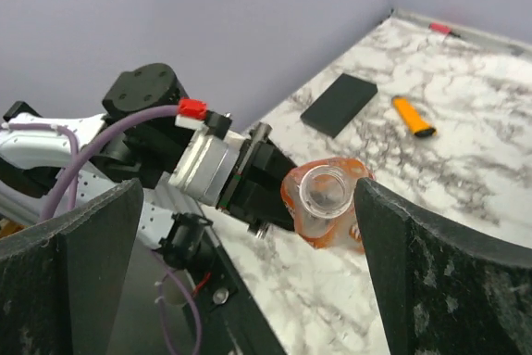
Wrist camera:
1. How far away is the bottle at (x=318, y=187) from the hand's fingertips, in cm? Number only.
8.6
